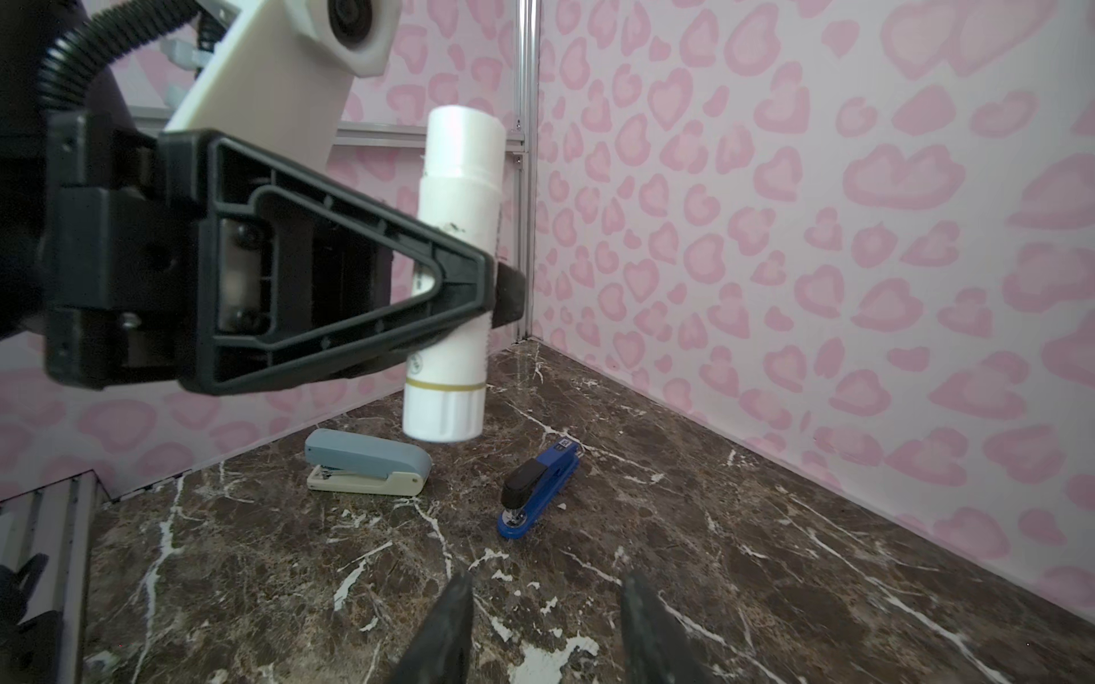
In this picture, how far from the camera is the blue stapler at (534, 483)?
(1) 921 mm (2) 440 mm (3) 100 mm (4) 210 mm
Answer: (2)
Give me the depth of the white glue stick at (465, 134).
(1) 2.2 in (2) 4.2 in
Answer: (2)
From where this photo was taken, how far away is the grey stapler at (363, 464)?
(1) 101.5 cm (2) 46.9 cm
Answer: (2)
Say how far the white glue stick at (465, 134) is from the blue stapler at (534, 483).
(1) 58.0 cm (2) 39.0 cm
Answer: (2)
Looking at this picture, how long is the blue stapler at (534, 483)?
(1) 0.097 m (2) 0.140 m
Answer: (2)
